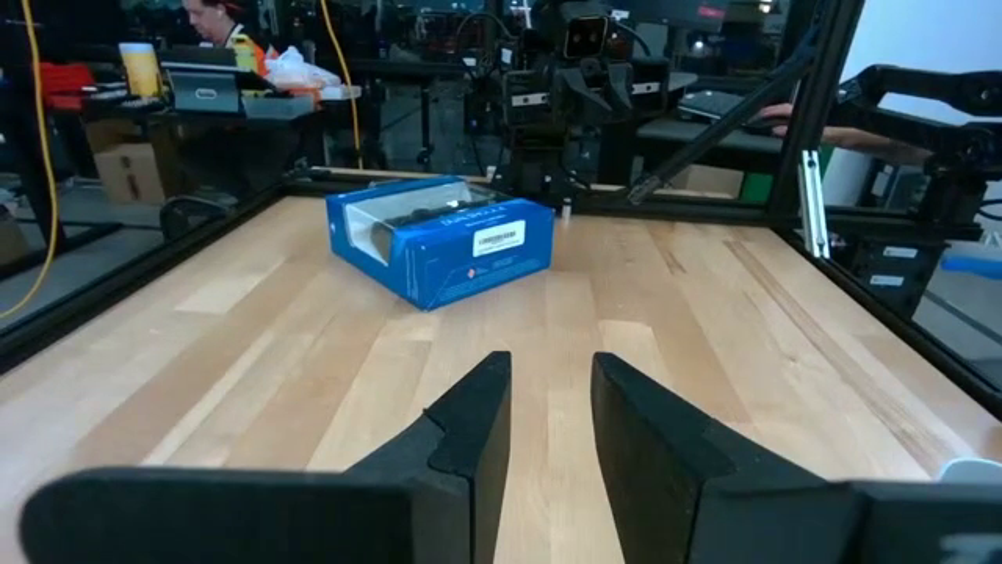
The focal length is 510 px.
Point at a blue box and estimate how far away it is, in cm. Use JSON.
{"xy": [443, 237], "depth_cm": 45.8}
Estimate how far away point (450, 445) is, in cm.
6.5
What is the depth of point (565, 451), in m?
0.321
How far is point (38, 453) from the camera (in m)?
0.296
